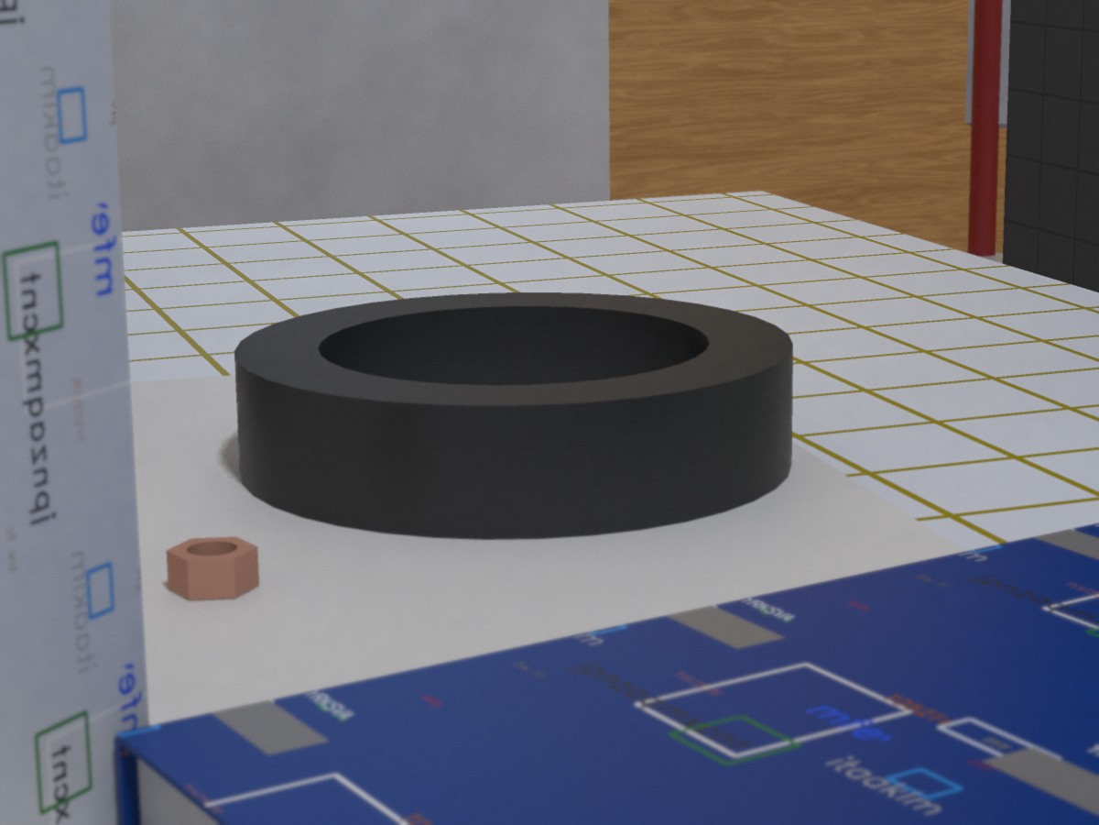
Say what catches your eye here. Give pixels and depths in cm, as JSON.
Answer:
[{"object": "nut", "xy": [212, 568], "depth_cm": 37.6}]

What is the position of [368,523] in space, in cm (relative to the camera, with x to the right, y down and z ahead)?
(-3.2, 2.0, 41.5)

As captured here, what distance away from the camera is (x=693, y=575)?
1.270 ft

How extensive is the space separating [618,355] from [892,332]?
12.6cm

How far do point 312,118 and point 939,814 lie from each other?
74.9cm

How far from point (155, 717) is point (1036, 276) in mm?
400

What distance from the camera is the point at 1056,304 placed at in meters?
0.624

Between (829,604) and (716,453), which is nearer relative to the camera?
(829,604)

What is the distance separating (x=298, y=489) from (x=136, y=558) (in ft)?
0.458

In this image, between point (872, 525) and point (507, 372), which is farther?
point (507, 372)

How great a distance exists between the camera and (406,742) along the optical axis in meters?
0.277

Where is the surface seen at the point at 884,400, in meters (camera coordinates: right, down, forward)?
(0.074, -0.003, 0.518)

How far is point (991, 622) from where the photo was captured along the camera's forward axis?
317 mm

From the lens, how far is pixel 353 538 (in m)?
0.411

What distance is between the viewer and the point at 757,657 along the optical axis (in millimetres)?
304

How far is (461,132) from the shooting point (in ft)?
3.260

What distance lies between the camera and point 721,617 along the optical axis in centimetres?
32.1

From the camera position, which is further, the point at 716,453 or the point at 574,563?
the point at 716,453
